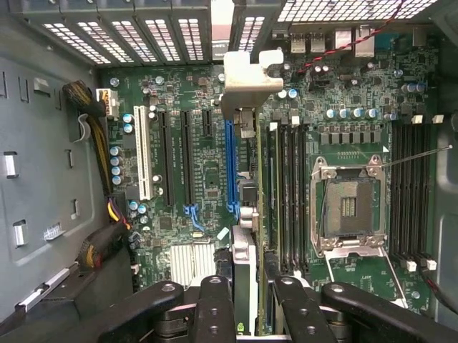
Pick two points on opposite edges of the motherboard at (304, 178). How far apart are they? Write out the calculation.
Real size: about 31.5 cm
Edge pixels: (115, 188), (433, 172)
Size in the image = sqrt((433 - 115)^2 + (188 - 172)^2) = 318 px
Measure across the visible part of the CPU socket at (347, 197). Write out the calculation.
Real size: about 8.3 cm
Edge pixels: (347, 165), (347, 249)
Size in the image = 249 - 165 = 84 px
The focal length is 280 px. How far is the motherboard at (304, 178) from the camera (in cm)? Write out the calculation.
Distance from the camera = focal length * real size / size in the image = 280 * 31.5 / 318 = 27.7 cm
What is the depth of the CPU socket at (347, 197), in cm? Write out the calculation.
Distance from the camera = focal length * real size / size in the image = 280 * 8.3 / 84 = 27.7 cm
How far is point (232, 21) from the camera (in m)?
0.177
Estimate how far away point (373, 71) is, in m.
0.269
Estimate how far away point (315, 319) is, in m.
0.079
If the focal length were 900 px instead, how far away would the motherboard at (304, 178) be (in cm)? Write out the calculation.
Distance from the camera = focal length * real size / size in the image = 900 * 31.5 / 318 = 89.2 cm
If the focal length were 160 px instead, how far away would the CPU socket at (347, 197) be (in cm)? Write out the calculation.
Distance from the camera = focal length * real size / size in the image = 160 * 8.3 / 84 = 15.8 cm
